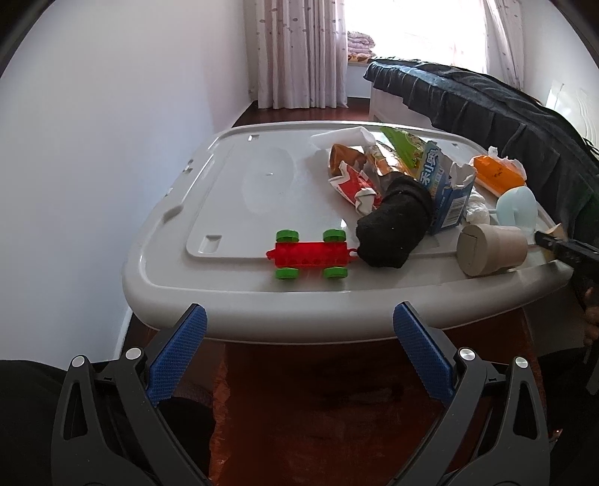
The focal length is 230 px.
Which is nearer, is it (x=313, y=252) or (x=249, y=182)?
(x=313, y=252)

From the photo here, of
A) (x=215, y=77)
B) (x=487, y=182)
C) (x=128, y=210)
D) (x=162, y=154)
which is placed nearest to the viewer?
(x=487, y=182)

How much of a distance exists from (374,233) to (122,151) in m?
0.61

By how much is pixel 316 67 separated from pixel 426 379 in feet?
7.04

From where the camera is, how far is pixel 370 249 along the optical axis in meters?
0.18

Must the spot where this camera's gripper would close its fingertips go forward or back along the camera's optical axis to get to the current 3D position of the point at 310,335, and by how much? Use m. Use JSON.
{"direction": "forward", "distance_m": 0.031}

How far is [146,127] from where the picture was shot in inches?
19.53

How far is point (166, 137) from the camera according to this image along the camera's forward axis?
615 mm

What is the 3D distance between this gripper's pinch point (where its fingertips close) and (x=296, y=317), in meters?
0.04

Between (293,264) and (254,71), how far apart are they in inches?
82.92

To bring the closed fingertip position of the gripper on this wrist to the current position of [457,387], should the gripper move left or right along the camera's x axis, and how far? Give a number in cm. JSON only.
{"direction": "right", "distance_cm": 4.8}

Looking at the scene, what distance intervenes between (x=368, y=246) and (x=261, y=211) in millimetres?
130

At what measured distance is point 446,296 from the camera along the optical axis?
16.4cm

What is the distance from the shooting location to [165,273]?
0.20m

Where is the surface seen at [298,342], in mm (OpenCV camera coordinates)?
(-3, 76, 165)

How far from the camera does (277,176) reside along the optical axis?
0.31 meters

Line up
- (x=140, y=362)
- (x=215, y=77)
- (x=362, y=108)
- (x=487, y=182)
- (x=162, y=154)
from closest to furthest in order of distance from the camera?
1. (x=140, y=362)
2. (x=487, y=182)
3. (x=162, y=154)
4. (x=215, y=77)
5. (x=362, y=108)

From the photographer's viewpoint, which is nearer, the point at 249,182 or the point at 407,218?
the point at 407,218

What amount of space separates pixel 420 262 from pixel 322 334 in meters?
0.12

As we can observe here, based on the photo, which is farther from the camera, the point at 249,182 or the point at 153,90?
the point at 153,90

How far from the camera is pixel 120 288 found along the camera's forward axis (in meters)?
0.42

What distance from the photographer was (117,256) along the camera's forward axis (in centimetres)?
42.4

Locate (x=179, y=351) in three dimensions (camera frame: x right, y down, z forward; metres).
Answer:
(-0.050, 0.044, 0.077)

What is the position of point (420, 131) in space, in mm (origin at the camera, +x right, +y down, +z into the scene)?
(278, -262, 443)

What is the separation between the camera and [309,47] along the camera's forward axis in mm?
1401

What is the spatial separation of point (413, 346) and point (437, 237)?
0.558 feet

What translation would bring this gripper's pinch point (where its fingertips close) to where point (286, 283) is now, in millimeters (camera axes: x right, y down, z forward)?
(-12, -1, 57)
